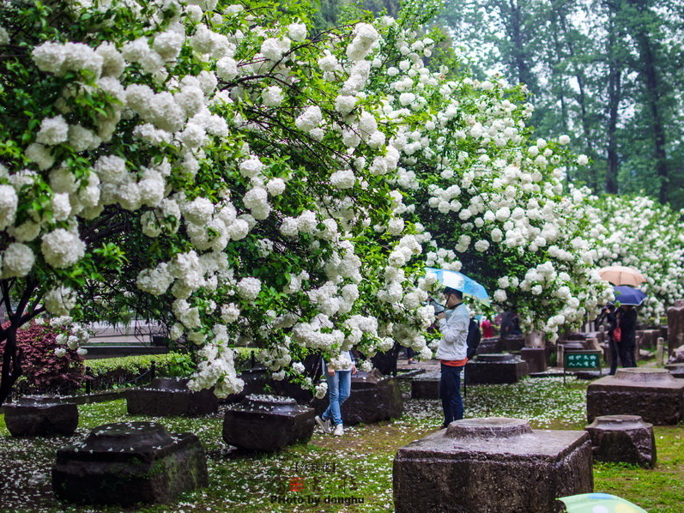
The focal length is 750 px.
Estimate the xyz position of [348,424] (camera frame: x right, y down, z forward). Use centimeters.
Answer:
(9, 228, 1017)

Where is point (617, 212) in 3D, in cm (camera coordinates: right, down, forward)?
(941, -151, 2575)

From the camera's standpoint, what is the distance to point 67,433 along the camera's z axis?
951 centimetres

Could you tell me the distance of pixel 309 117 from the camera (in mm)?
5531

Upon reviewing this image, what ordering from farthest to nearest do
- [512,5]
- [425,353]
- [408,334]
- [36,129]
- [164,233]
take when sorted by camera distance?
[512,5] → [425,353] → [408,334] → [164,233] → [36,129]

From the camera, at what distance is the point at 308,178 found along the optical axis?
5.98 meters

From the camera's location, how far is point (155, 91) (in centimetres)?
415

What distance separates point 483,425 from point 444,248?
6614 millimetres

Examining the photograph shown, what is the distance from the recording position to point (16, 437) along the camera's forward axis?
9.34 m

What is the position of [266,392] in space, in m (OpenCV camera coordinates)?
(-1.16, 2.09, 11.47)

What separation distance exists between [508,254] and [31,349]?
25.5ft

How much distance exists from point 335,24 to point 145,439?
17.4 metres

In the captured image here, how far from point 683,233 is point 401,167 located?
19427 millimetres

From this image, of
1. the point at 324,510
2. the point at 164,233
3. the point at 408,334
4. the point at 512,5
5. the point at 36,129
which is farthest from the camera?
the point at 512,5

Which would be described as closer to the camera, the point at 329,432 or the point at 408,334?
the point at 408,334

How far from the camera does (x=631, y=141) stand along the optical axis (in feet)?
130

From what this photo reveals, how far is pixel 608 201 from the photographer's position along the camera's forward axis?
85.9 feet

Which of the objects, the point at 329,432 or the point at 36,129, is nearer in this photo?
the point at 36,129

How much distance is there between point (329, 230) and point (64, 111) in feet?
8.23

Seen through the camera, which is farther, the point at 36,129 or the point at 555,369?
the point at 555,369

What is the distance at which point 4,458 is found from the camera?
7.91m

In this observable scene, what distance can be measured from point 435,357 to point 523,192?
10.4 feet

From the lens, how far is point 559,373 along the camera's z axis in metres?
17.2
